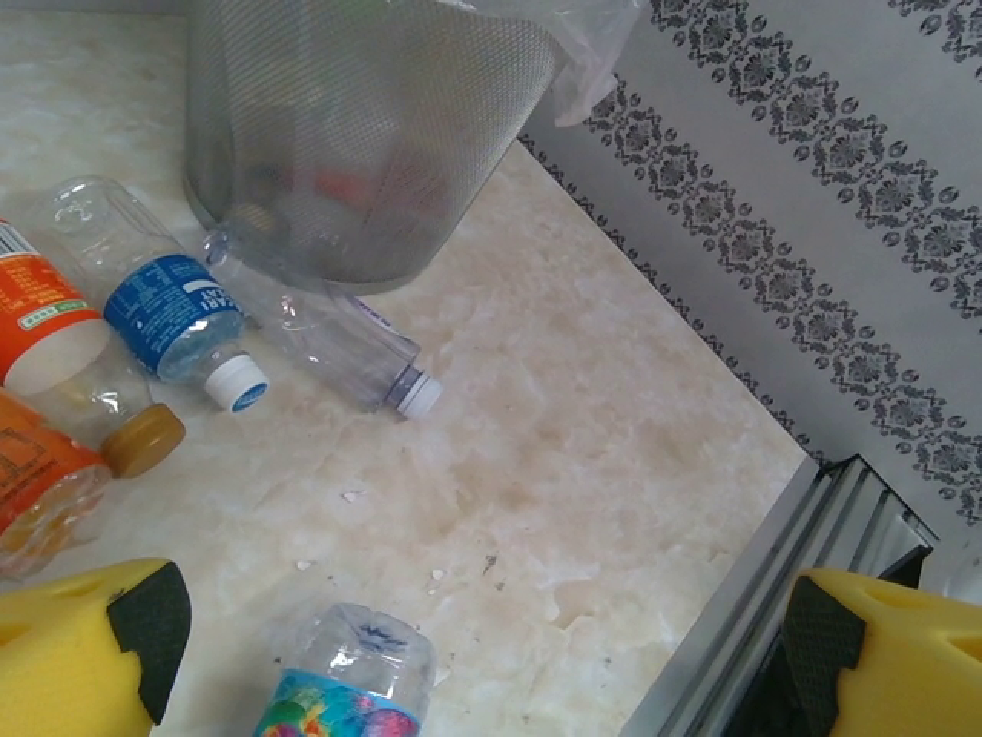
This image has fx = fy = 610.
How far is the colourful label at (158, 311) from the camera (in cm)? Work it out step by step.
Actual span ≈ 5.8 cm
Opposite edges: (122, 339), (208, 274)
Span in the image = √((208 − 122)² + (339 − 274)²) = 108 px
Distance from the camera = focal length × actual span ÷ span in the image = 610 × 5.8 ÷ 108 = 32.8 cm
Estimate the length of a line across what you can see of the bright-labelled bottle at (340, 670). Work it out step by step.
Actual span ≈ 7.0 cm
Opposite edges: (284, 670), (434, 670)
Span in the image = 434 − 284 = 150 px
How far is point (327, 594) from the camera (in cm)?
33.9
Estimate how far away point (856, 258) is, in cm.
59.5
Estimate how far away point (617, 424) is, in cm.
52.0
